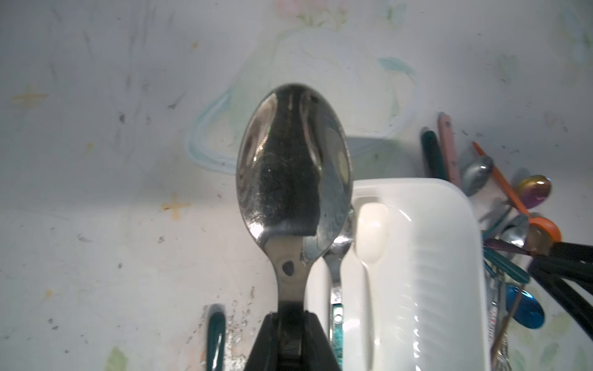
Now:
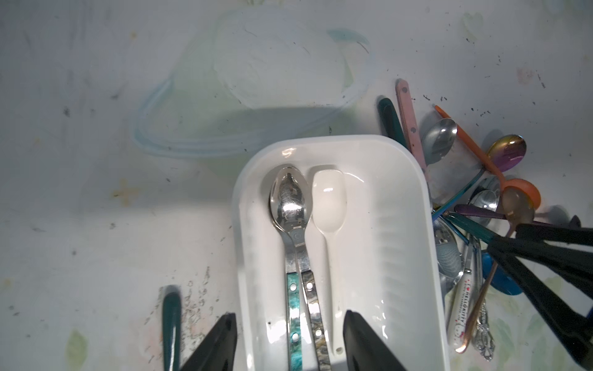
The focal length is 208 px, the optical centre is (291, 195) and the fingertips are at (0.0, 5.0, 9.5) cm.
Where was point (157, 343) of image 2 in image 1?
[198, 363]
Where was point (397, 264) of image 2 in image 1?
[437, 299]
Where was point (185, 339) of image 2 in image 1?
[225, 359]
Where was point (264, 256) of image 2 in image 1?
[312, 284]
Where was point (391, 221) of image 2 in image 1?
[433, 256]
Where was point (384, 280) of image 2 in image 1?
[422, 312]
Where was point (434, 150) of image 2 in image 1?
[472, 186]
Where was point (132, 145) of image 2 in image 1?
[185, 157]
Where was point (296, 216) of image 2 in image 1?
[343, 248]
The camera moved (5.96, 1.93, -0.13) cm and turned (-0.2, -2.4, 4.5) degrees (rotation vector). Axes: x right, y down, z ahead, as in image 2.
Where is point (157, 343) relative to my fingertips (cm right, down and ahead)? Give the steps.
In image 1: (198, 363)
Lens distortion: small
Corrected for the turn = (198, 363) rotated by (0.2, 2.4, -4.5) degrees = (222, 365)
Shift in x = 222 − 157 = 65 px
Pixels from centre = 222 − 291 = -69 px
Depth = (focal length × move right − pixels from centre × move ahead) ÷ shift = (208 × 5.96 − (-69) × (-0.13)) ÷ 65 = (1239.68 − 8.97) ÷ 65 = 1230.71 ÷ 65 = 18.9 cm
Right of the camera ≈ -12.2 cm
Down from the camera ≈ 12.5 cm
Offset = (right, down, depth) − fingertips = (-12.2, 12.5, 18.9) − (0.0, 5.0, 9.5) = (-12.2, 7.5, 9.4) cm
Between the fingers? no
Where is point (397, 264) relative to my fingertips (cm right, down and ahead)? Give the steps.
In image 1: (437, 299)
Lens distortion: small
Corrected for the turn = (437, 299) rotated by (0.2, 2.4, -4.5) degrees = (458, 289)
Shift in x = 458 − 397 = 61 px
Pixels from centre = 458 − 291 = 167 px
Depth = (focal length × move right − pixels from centre × move ahead) ÷ shift = (208 × 5.96 − 167 × (-0.13)) ÷ 61 = (1239.68 − (-21.71)) ÷ 61 = 1261.39 ÷ 61 = 20.7 cm
Right of the camera ≈ 10.6 cm
Down from the camera ≈ 6.4 cm
Offset = (right, down, depth) − fingertips = (10.6, 6.4, 20.7) − (0.0, 5.0, 9.5) = (10.6, 1.4, 11.2) cm
Between the fingers? no
